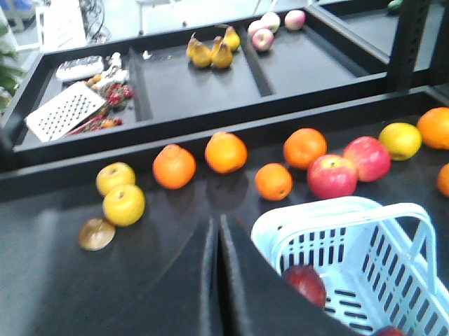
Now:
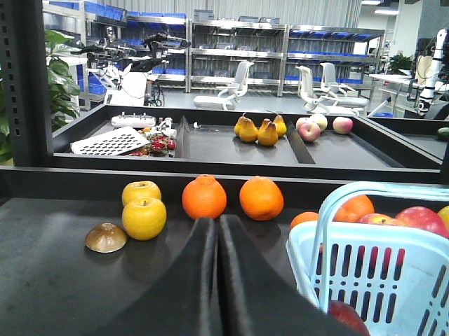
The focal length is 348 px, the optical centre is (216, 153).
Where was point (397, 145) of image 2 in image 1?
[348, 44]
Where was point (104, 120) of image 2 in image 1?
[49, 70]
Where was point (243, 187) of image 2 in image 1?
[208, 147]
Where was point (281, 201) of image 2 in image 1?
[245, 152]
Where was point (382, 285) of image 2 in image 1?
[332, 241]
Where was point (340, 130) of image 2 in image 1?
[293, 27]
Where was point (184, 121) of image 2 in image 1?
[133, 54]
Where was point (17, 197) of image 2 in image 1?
out of view
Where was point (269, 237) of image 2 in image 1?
[238, 190]
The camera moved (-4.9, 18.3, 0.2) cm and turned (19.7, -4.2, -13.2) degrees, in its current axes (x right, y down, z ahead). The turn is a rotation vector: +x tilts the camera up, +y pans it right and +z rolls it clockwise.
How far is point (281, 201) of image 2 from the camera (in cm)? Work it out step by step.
Match in image 1: (245, 152)
Lens distortion: small
Without the rotation = (245, 152) rotated by (-19.7, 4.2, 13.2) degrees = (259, 286)
Parallax in y = 286 − 201 = 85 px
Pixels from centre = 286 − 153 = 133 px
Depth = (focal length × move down − pixels from centre × move ahead) ÷ parallax = (348 × 18.3 − 133 × 0.2) ÷ 85 = (6368.4 − 26.6) ÷ 85 = 6341.8 ÷ 85 = 74.6 cm
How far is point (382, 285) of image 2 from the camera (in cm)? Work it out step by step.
Match in image 1: (332, 241)
Lens distortion: small
Without the rotation = (332, 241) rotated by (-19.7, 4.2, 13.2) degrees = (342, 426)
Parallax in y = 426 − 285 = 141 px
Pixels from centre = 426 − 153 = 273 px
Depth = (focal length × move down − pixels from centre × move ahead) ÷ parallax = (348 × 18.3 − 273 × 0.2) ÷ 141 = (6368.4 − 54.6) ÷ 141 = 6313.8 ÷ 141 = 44.8 cm
